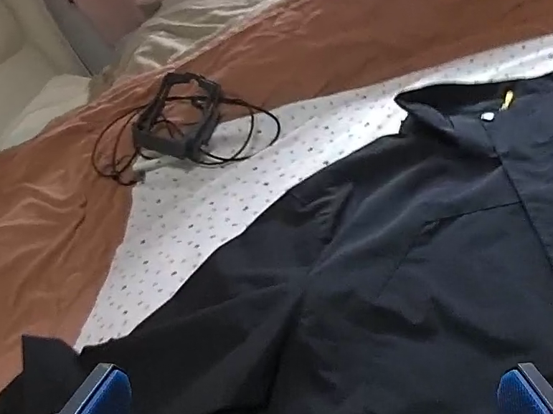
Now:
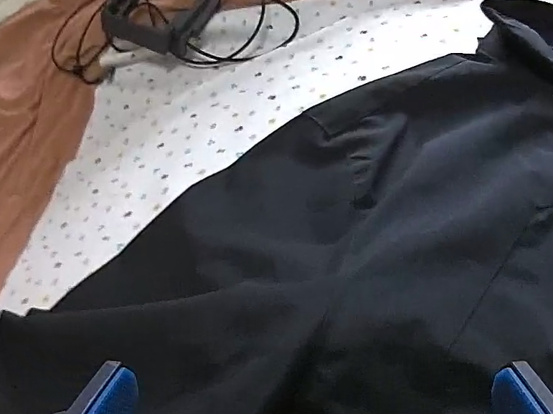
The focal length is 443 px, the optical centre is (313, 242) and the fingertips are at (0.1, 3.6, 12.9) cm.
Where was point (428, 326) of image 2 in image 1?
[359, 293]
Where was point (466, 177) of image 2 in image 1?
[386, 213]
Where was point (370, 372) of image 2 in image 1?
[328, 318]
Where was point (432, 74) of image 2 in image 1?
[368, 152]
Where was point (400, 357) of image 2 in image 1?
[344, 309]
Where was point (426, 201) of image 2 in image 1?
[361, 231]
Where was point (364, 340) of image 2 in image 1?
[323, 303]
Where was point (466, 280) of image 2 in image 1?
[382, 267]
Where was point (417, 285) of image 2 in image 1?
[352, 273]
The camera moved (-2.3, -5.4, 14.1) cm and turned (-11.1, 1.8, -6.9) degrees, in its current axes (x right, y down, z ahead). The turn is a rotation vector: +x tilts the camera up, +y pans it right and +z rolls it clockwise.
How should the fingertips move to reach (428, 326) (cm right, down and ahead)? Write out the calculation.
In image 1: (359, 293)
Lens distortion: small
With the camera's turn undone = (359, 293) rotated by (11.1, -1.8, 6.9) degrees = (344, 211)
Shift in y = 211 - 326 = -115 px
Pixels from centre = 211 - 242 = -31 px
Depth = (focal length * move down - pixels from centre * move ahead) / shift = (443 * (-5.4) - (-31) * 14.1) / (-115) = (-2392.2 - (-437.1)) / (-115) = -1955.1 / (-115) = 17.0 cm
Right of the camera ~ 4.6 cm
Down from the camera ~ 3.4 cm
Offset = (right, down, depth) - fingertips = (4.6, 3.4, 17.0) - (0.1, 3.6, 12.9) = (4.5, -0.2, 4.1) cm
Is that point where the fingertips would close? no
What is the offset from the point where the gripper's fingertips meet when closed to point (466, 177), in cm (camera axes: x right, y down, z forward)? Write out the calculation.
In image 1: (386, 213)
Lens distortion: too large to triangulate
Estimated depth ~ 21.3 cm
Right of the camera ~ 7.7 cm
Down from the camera ~ -3.3 cm
Offset = (right, down, depth) - fingertips = (7.7, -3.3, 21.3) - (0.1, 3.6, 12.9) = (7.6, -6.9, 8.4) cm
Is that point where the fingertips would close? no
